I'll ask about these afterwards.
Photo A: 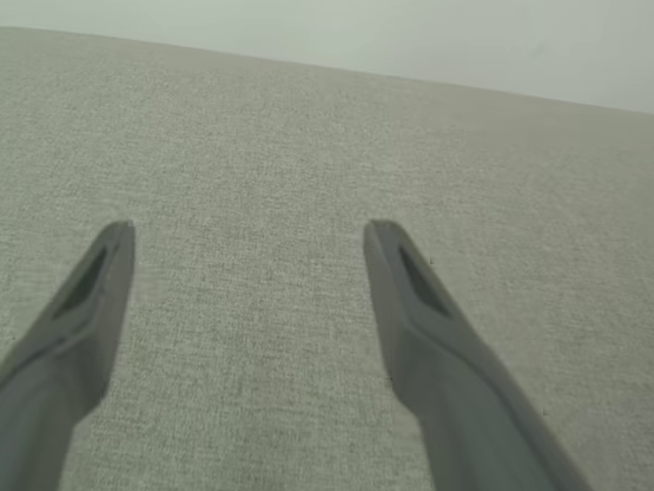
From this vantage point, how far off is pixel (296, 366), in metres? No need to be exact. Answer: That's 0.21 metres.
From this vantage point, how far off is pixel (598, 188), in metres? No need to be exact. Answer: Pixel (598, 188) sits about 0.35 metres away.
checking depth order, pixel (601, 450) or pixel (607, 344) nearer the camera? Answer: It's pixel (601, 450).
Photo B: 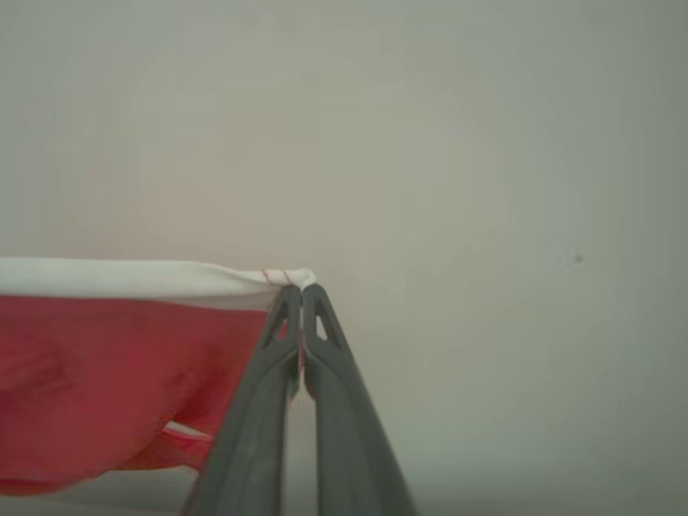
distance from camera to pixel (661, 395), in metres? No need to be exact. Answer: 0.40 metres from the camera.
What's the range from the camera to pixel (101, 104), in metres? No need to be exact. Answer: Roughly 0.33 metres.
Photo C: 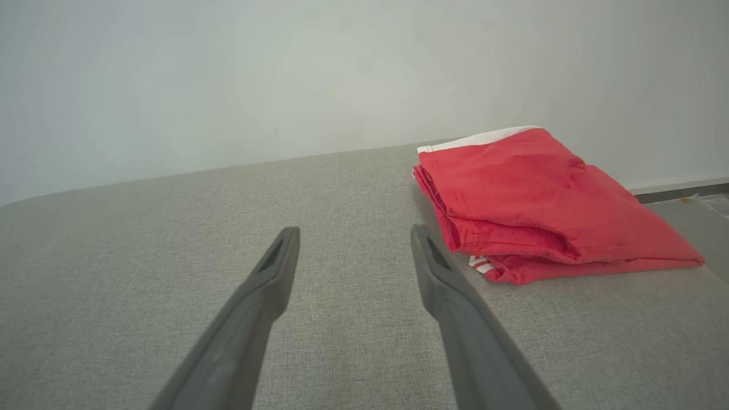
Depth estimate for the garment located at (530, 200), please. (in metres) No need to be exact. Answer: The garment located at (530, 200) sits about 0.24 metres away.
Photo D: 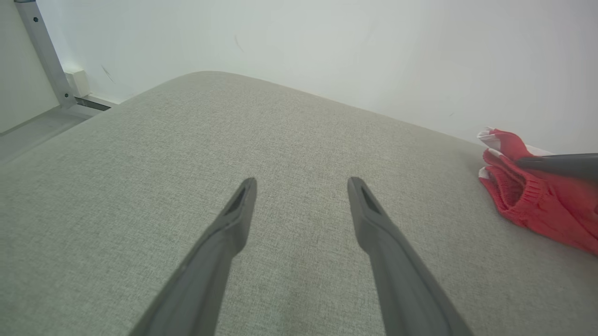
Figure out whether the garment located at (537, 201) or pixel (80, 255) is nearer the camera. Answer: The closer one is pixel (80, 255).
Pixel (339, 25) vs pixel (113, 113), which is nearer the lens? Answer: Looks like pixel (113, 113).
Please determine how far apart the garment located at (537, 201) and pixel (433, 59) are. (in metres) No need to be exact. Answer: ~0.43 metres
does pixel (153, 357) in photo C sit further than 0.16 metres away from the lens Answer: yes
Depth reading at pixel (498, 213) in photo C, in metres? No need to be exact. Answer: Looks like 0.22 metres.
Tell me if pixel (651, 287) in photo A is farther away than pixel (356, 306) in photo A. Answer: yes
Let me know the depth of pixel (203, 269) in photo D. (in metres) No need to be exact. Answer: It's roughly 0.07 metres from the lens.
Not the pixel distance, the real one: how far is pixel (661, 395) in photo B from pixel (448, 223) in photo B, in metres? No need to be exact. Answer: Roughly 0.32 metres in a straight line.
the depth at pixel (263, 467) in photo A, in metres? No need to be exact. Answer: 0.19 metres from the camera.
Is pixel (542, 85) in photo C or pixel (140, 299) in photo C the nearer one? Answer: That would be pixel (140, 299) in photo C.
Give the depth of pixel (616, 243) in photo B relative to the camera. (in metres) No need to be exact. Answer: I'd say 0.36 metres.
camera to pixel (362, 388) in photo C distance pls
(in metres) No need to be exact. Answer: Around 0.18 metres.
